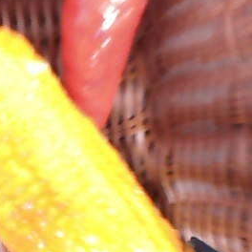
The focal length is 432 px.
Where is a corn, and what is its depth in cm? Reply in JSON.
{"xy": [50, 233], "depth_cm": 12.7}
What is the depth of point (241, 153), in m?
0.144
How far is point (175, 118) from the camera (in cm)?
16.5
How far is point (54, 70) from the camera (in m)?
0.167
